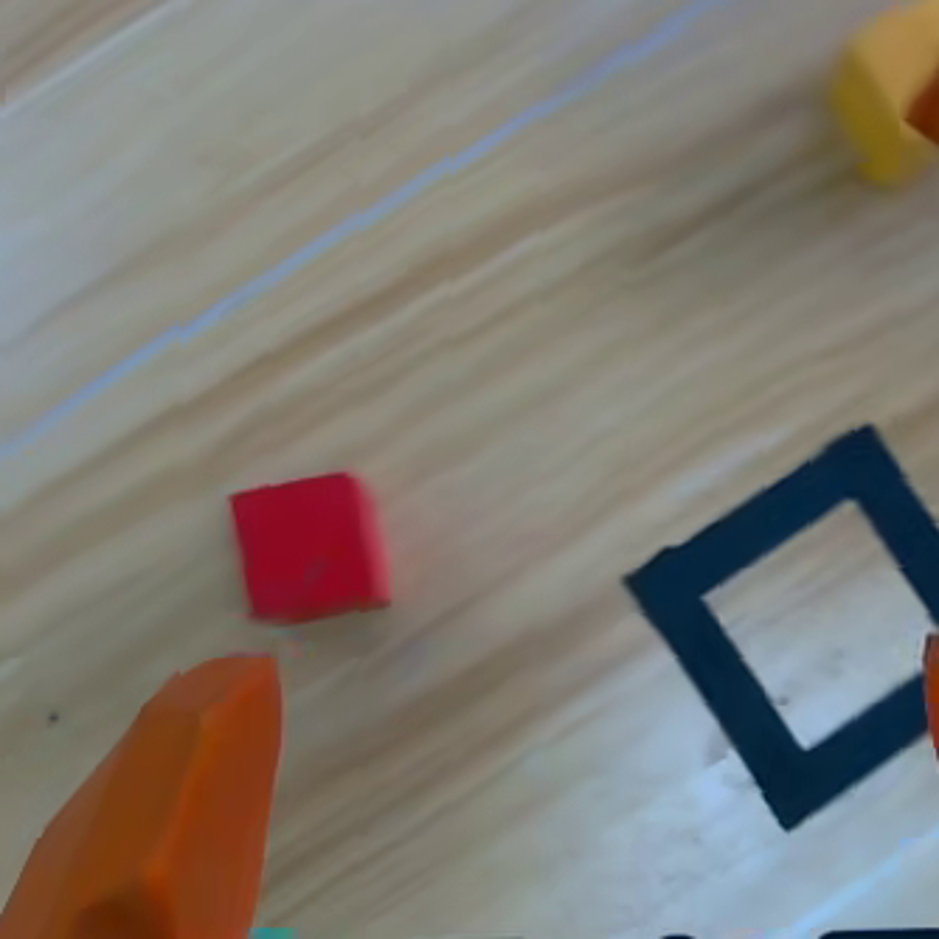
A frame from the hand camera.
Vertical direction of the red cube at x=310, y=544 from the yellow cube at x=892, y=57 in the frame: down
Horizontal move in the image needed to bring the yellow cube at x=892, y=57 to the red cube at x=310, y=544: left.
